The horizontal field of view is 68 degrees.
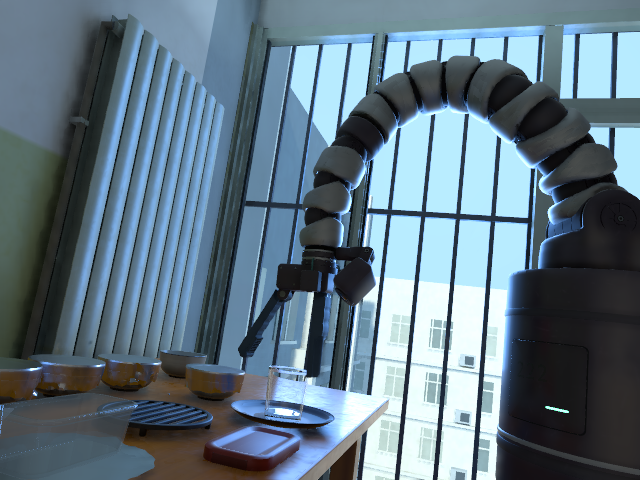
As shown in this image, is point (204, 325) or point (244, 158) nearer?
point (204, 325)

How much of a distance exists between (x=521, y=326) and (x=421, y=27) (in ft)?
5.853

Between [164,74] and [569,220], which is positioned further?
[164,74]

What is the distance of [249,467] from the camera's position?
0.598 metres

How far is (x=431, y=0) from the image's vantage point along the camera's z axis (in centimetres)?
215.7

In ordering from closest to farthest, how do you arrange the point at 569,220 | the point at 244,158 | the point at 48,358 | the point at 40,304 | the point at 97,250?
the point at 569,220
the point at 48,358
the point at 40,304
the point at 97,250
the point at 244,158

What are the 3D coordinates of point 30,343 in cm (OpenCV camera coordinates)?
(-74.7, 26.7, 122.0)

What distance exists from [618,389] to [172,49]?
1.721 meters

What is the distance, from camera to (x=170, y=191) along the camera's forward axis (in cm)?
164.7

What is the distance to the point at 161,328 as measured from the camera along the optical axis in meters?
1.672

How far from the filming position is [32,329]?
1.224 m

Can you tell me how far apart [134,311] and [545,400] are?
4.088ft

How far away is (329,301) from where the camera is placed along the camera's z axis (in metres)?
0.850

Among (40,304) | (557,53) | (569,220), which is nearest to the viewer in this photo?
(569,220)

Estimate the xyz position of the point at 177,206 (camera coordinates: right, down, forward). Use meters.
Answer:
(-0.512, -0.120, 1.698)

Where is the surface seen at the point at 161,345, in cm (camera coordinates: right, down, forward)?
(-56.3, 37.4, 167.9)

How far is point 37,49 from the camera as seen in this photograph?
3.987 feet

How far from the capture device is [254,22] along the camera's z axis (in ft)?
7.752

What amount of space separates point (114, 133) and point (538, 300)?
119.9 centimetres

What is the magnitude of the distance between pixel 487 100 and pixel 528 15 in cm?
150.6

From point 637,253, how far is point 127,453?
76.5 centimetres

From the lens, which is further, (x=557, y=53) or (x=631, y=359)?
(x=557, y=53)

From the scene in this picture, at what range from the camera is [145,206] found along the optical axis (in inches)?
60.39
